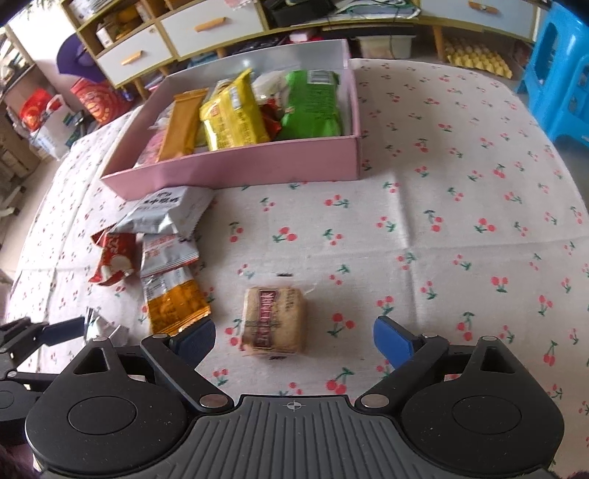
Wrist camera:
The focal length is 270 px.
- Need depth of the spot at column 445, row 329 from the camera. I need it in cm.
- around 14.6 centimeters
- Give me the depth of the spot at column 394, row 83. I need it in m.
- around 0.257 meters
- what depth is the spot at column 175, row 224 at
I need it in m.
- around 0.192 meters
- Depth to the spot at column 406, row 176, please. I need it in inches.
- around 7.8 inches
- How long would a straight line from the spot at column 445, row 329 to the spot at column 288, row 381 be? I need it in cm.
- around 10.2 centimeters
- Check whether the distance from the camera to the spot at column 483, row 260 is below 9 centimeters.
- nope
